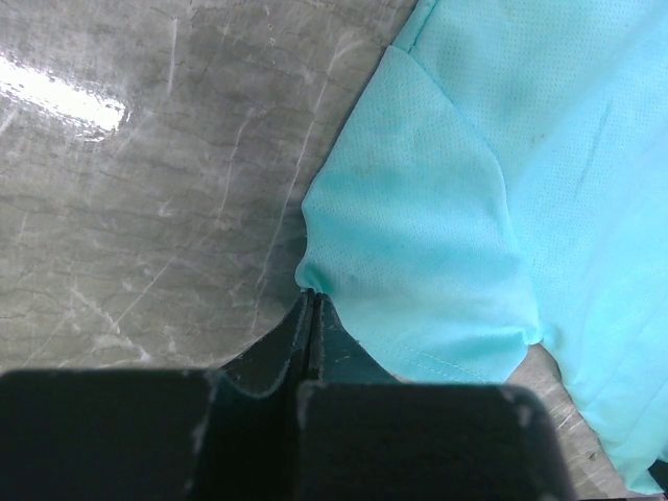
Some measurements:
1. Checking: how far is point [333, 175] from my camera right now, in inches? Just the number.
5.9
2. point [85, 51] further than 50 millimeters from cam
yes
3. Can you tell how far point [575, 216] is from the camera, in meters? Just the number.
0.191
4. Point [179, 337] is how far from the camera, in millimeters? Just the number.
172
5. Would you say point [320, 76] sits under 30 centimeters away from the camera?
yes
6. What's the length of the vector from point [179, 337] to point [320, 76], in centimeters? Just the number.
11.8
